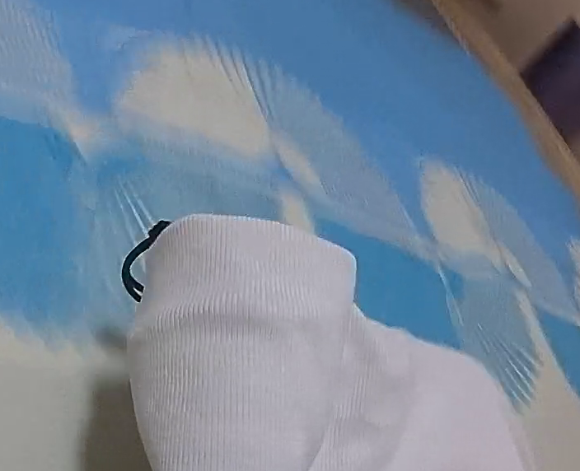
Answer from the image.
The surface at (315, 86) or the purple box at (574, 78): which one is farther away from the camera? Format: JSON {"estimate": "purple box at (574, 78)"}
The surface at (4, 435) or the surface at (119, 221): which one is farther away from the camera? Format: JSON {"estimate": "surface at (119, 221)"}
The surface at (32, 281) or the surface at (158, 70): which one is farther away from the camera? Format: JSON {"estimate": "surface at (158, 70)"}
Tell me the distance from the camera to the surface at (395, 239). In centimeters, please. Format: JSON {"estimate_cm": 53.6}
